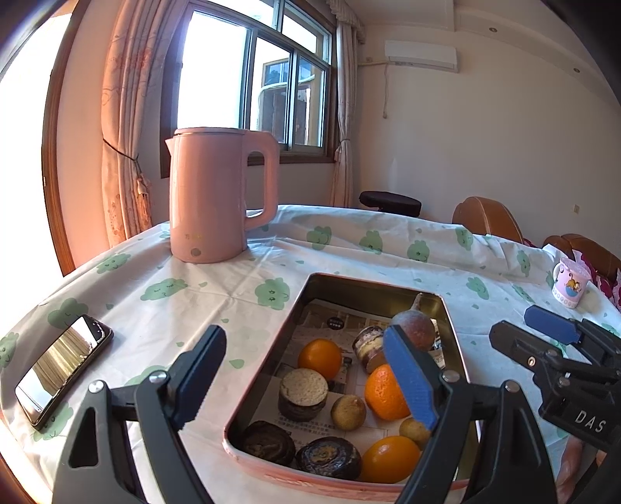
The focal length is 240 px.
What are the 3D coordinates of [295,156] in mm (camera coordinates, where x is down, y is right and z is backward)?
(-831, -60, -1677)

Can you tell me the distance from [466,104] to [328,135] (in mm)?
1538

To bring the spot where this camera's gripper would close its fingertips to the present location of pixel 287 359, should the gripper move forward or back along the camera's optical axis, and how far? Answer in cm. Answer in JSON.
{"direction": "forward", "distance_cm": 6.7}

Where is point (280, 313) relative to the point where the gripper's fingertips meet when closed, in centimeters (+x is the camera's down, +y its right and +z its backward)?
(1.9, -2.5, -12.9)

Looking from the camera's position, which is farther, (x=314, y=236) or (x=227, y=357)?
(x=314, y=236)

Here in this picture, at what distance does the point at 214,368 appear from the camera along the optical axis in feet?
0.292

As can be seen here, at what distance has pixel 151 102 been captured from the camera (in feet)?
2.063

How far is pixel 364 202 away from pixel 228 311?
198.6cm

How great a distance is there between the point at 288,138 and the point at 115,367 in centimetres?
186.2

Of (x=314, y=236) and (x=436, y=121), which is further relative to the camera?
(x=436, y=121)

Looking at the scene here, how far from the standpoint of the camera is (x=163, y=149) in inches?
32.05

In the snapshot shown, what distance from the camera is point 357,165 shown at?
2.382 metres

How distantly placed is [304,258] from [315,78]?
2.242 meters

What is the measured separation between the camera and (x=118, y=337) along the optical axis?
0.621ft

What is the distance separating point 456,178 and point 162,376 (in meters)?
2.632

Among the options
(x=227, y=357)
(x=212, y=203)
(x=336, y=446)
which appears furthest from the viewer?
(x=212, y=203)

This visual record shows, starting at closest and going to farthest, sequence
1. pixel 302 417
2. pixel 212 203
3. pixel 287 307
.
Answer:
pixel 302 417, pixel 287 307, pixel 212 203

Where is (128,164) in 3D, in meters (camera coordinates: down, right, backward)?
(-0.360, -0.628, -0.620)

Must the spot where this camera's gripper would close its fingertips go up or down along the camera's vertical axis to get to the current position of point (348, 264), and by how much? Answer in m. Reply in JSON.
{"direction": "up", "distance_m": 0.035}

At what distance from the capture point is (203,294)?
277 millimetres

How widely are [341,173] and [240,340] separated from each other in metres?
2.263

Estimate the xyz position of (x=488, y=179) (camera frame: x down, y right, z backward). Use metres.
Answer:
(-0.873, 1.875, -1.744)

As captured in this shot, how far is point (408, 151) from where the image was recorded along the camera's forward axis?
2.096 m

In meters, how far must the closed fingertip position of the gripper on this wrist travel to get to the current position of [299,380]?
0.046

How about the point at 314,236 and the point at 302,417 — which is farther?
the point at 314,236

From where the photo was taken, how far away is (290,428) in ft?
0.454

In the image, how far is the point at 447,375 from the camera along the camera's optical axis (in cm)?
6.5
